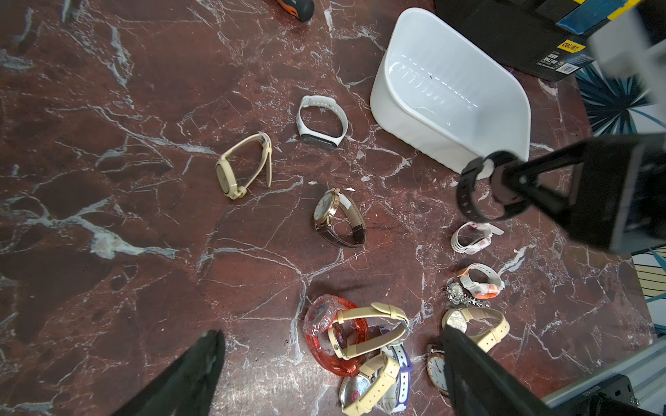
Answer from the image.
Operator: What is the distance between the camera and the storage box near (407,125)? [inches]
Robot: 11.9 in
Operator: What is the distance between the camera and the white-banded watch? [inches]
Robot: 12.0 in
Operator: What lateral offset separates the storage box from the gripper's fingertips? [inches]
Robot: 3.8 in to the right
Operator: up or down in the picture so the gripper points at the white-banded watch
Robot: up
Operator: Left/right offset of the white-banded watch with respect to the end effector? [inches]
Robot: 0.6 in to the left
